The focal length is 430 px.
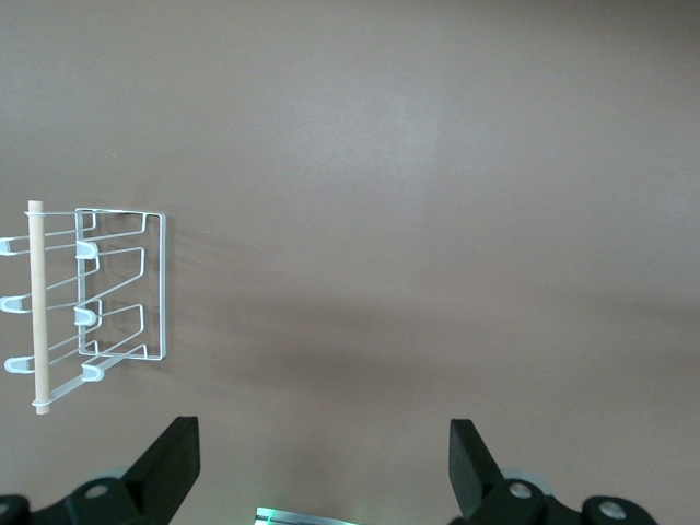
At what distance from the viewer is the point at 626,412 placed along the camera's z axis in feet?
2.105

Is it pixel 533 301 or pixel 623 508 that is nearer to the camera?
pixel 623 508

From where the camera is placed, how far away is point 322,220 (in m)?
0.613

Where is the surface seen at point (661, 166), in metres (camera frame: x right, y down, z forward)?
(0.424, -0.138, 0.579)

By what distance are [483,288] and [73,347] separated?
639 mm

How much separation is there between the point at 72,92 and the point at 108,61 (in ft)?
0.228

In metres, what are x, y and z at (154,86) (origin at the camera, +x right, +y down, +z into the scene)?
(-0.279, -0.253, 0.591)

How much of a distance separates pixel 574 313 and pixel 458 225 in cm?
21.6

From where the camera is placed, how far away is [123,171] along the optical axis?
613 millimetres

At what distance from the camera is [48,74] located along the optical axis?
1.951 feet

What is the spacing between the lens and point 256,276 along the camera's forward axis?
631 millimetres

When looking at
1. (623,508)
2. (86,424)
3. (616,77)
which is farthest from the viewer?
(86,424)

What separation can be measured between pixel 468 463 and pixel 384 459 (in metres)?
0.605

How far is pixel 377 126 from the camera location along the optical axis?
58.7 centimetres

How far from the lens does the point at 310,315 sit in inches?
25.10

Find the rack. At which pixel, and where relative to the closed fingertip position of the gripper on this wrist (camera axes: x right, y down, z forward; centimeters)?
(103, 301), offset (-37.4, -1.0, 48.3)

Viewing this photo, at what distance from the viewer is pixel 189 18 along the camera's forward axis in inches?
22.57

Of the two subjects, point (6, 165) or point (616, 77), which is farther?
point (6, 165)
